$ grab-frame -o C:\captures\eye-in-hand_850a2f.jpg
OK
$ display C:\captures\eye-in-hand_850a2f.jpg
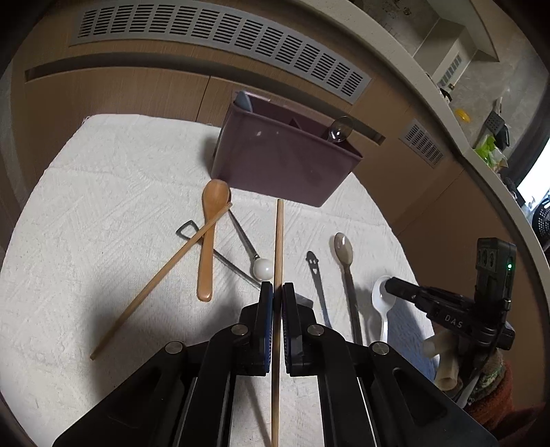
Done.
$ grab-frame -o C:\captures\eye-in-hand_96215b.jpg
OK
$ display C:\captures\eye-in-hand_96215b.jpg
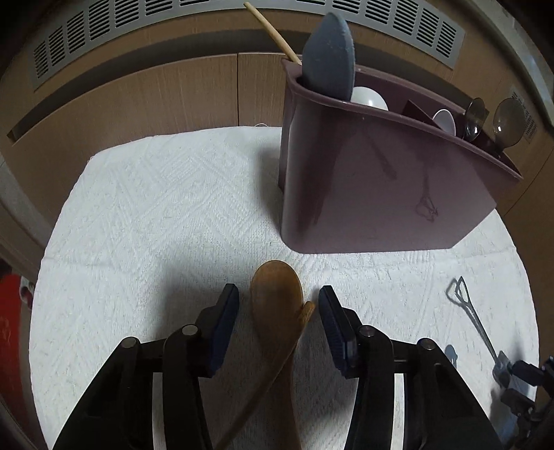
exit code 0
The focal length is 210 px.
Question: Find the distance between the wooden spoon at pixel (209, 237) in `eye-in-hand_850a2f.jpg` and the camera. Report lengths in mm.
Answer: 201 millimeters

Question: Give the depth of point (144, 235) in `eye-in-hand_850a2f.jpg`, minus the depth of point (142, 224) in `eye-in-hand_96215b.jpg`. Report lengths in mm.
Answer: 28 millimeters

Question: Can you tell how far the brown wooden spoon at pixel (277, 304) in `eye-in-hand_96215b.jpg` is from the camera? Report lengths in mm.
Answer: 118 millimeters

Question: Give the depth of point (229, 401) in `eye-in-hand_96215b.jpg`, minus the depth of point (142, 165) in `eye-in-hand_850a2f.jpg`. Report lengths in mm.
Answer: -133 millimeters

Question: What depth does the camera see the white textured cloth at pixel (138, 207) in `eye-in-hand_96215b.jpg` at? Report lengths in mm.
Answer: 156 millimeters

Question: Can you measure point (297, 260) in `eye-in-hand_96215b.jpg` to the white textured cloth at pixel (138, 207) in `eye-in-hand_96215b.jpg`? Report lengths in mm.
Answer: 141 millimeters

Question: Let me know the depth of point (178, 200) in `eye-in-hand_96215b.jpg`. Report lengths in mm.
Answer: 163 millimeters

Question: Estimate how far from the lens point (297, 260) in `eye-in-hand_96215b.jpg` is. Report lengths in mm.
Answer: 143 millimeters

